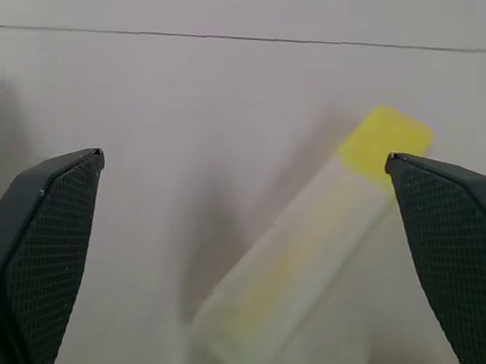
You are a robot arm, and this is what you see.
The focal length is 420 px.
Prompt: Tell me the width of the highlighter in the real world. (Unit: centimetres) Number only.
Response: 2.8

